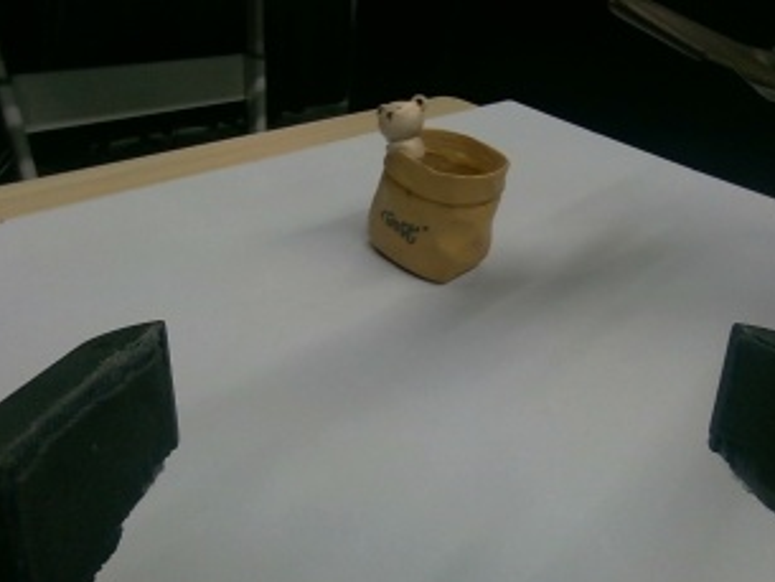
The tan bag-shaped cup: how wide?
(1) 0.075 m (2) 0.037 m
(1)
